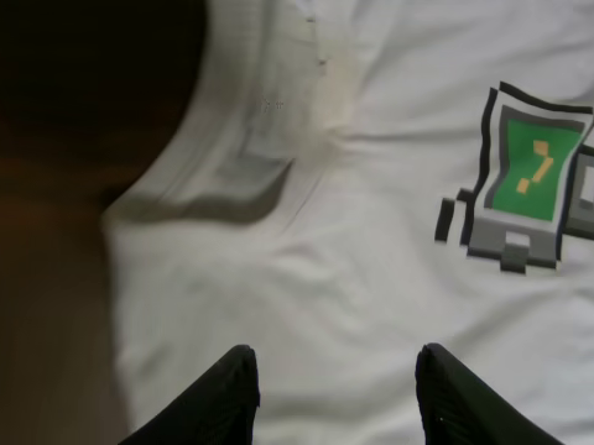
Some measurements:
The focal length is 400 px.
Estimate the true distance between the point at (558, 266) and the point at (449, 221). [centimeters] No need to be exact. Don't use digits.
Ten centimetres

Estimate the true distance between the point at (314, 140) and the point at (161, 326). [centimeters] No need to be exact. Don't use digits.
Eleven centimetres

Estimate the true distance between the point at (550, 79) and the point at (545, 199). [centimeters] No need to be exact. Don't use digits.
Eight centimetres

